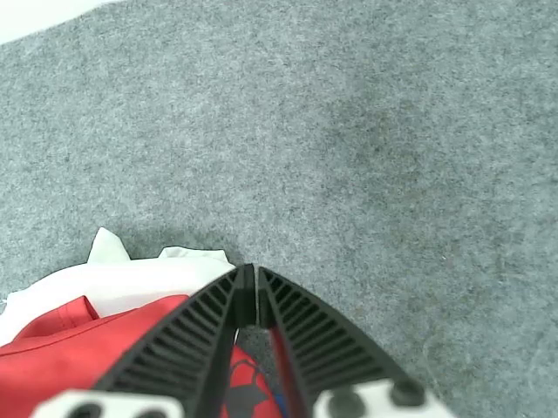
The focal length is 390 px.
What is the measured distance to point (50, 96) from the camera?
1.138ft

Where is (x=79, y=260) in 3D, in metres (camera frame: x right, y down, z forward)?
(-0.160, 0.042, 0.321)

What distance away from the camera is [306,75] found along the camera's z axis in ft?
1.05

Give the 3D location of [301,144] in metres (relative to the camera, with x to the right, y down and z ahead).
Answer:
(0.019, -0.051, 0.313)

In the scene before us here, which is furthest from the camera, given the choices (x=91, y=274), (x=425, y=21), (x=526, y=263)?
(x=425, y=21)

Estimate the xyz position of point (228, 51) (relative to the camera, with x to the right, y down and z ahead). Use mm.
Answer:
(-41, -133, 333)

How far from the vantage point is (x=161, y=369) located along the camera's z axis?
0.08 m

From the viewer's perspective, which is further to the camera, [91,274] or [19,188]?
[19,188]

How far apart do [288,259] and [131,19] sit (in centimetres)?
25.2

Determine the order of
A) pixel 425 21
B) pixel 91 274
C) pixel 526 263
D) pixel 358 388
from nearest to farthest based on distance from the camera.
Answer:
1. pixel 358 388
2. pixel 91 274
3. pixel 526 263
4. pixel 425 21

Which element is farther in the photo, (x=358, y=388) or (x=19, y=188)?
(x=19, y=188)

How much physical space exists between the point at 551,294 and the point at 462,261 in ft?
0.20

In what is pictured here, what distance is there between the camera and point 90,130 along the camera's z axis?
1.106 ft

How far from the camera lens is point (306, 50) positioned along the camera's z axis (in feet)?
1.07

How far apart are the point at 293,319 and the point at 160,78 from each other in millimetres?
291

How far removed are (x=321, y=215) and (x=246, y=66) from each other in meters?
0.14

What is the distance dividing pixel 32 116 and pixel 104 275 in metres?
0.19

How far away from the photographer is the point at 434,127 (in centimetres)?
30.3

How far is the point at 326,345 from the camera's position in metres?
0.09

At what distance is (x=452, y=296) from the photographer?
283 mm

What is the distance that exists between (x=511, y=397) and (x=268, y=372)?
169 mm

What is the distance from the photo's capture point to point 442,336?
0.918 feet

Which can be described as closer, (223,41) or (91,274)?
(91,274)
